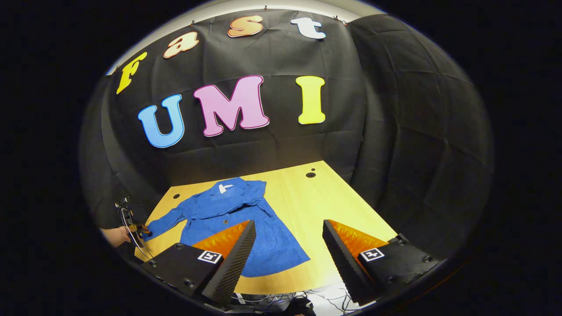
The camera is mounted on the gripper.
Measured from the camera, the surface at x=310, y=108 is 695 mm away.
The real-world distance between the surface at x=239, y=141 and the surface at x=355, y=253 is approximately 722 mm.
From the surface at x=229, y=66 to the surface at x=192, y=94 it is 232 mm.
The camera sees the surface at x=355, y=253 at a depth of 71 mm.
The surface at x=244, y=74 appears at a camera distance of 530 mm.
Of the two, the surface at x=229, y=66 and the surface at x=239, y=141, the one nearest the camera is the surface at x=229, y=66.
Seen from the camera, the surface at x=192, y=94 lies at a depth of 508 mm.
